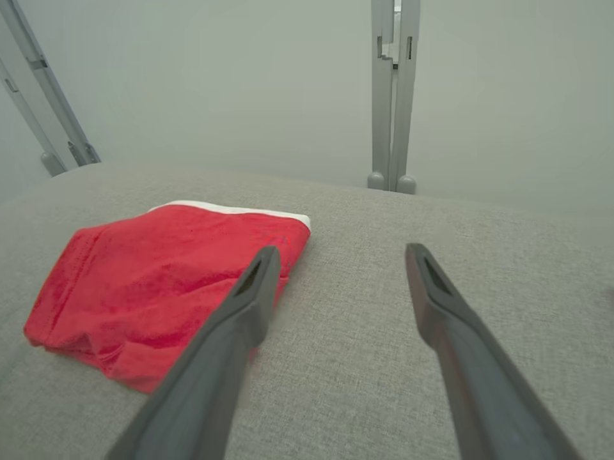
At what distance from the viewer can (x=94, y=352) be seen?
21.6 centimetres

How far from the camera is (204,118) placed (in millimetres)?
813

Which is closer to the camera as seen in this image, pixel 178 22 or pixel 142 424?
pixel 142 424

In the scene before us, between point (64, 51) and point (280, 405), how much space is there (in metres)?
1.119

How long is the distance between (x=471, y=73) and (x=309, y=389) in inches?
21.39

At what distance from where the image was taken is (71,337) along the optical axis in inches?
8.65

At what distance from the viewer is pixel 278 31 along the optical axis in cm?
60.4

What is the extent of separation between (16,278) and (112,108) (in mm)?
777

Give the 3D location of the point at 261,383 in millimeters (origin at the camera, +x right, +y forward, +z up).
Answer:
(-29, 208, -100)

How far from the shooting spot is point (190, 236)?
0.274 metres

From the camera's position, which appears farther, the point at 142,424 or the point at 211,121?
the point at 211,121

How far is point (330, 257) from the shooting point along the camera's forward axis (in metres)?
0.293

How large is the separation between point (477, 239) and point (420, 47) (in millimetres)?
384

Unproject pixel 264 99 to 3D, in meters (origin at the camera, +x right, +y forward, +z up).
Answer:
(-0.093, 0.705, 0.289)

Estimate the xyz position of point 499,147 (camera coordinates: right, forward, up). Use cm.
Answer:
(34.9, 54.7, 14.9)

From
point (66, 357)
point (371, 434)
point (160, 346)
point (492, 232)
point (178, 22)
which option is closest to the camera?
point (371, 434)

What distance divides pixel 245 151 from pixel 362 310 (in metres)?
0.663

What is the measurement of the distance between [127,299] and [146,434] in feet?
0.695

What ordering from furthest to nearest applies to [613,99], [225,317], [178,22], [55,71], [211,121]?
[55,71]
[211,121]
[178,22]
[613,99]
[225,317]

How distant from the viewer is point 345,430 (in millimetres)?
179

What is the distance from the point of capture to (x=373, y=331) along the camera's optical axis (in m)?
0.225

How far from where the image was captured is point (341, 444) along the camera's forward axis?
0.570 ft

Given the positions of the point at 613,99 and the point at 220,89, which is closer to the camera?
the point at 613,99
